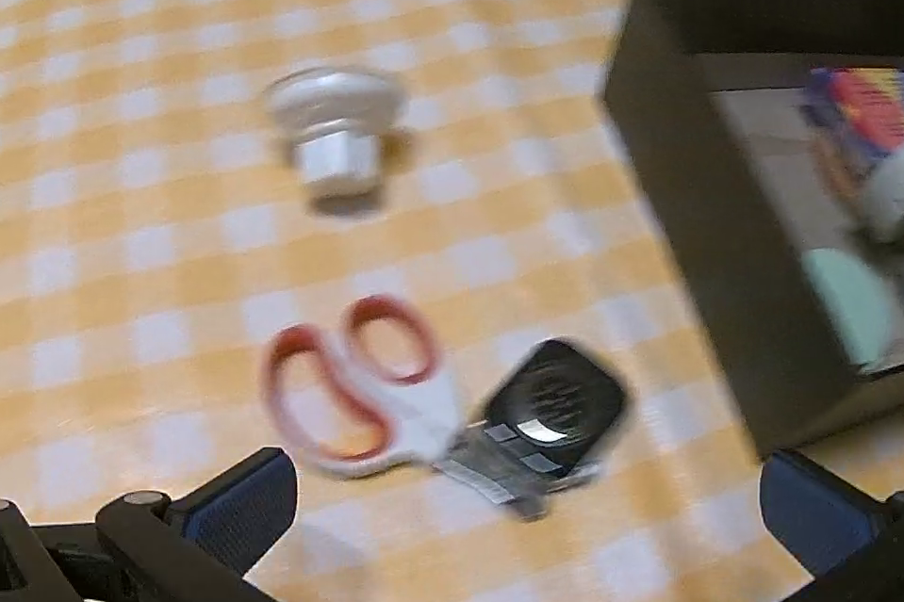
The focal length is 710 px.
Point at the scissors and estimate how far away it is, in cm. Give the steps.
Location: (412, 409)
Opposite edges: (278, 429), (445, 364)
Size in pixels = √((445 - 278)² + (429 - 364)²) = 179 px
True size ≈ 5.7 cm
Distance = focal length · true size / size in pixels = 710 · 5.7 / 179 = 22.6 cm
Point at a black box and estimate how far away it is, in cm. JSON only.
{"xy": [773, 353], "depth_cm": 20.8}
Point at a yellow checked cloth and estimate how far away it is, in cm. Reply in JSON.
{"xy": [50, 235], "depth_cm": 22.1}
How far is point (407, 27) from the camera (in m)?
0.317
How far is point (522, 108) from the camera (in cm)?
29.8
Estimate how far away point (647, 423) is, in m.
0.230
